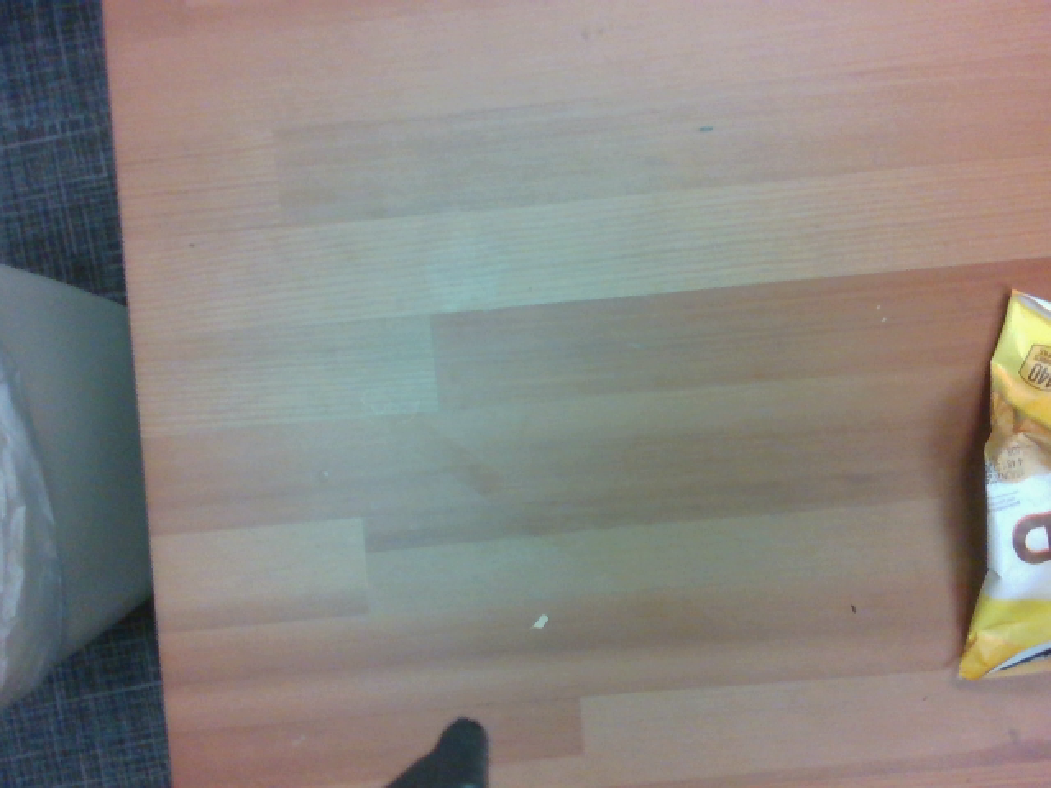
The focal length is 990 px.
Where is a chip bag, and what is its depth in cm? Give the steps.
Location: (1012, 491)
Edges: (1005, 312), (1005, 675)
Size in the image = 675 − 312 = 363 px
Real size ≈ 15.5 cm
Depth = focal length × real size / size in the image = 990 × 15.5 / 363 = 42.3 cm
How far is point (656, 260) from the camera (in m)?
0.44
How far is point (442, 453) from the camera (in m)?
0.44
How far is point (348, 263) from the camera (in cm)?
43.8
